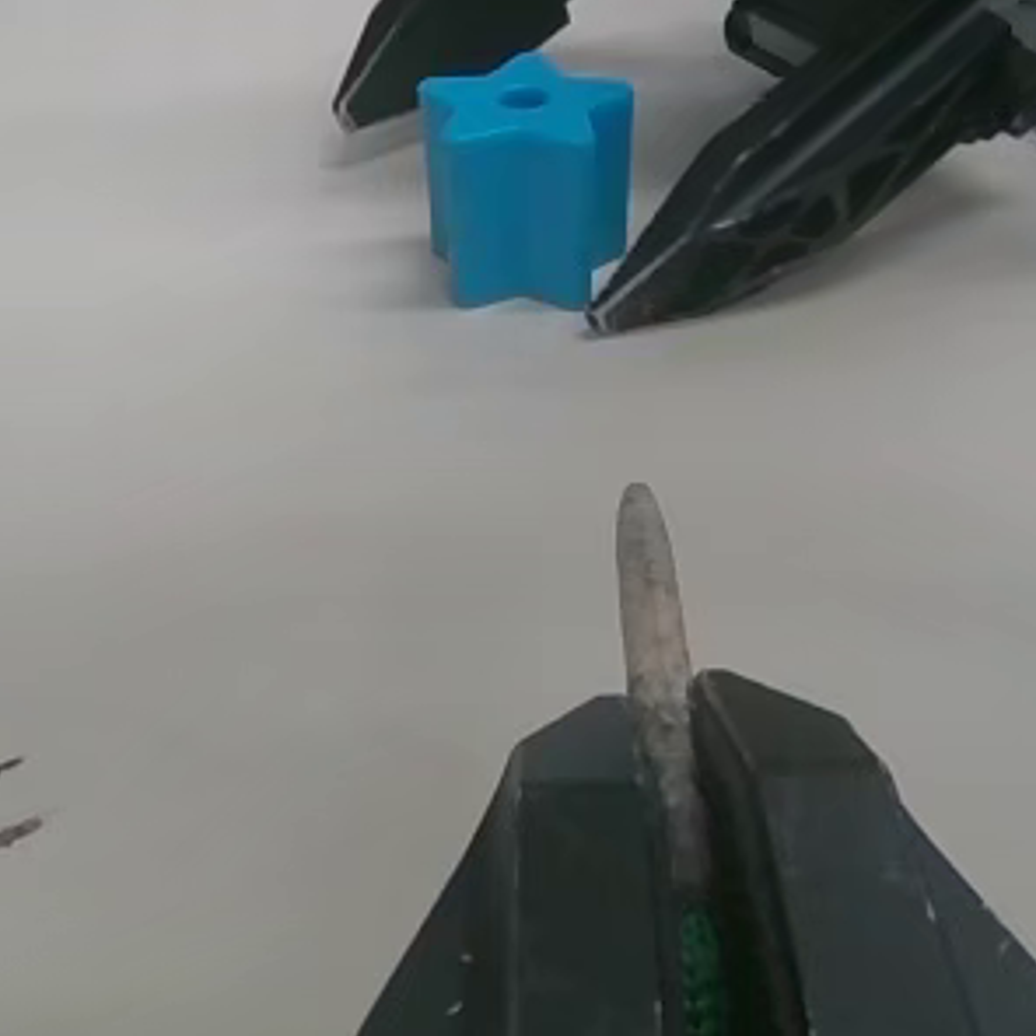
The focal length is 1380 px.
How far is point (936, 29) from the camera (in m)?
0.212
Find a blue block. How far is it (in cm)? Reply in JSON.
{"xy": [523, 138], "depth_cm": 20.3}
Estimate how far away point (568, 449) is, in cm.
19.1
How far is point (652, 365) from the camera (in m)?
0.205
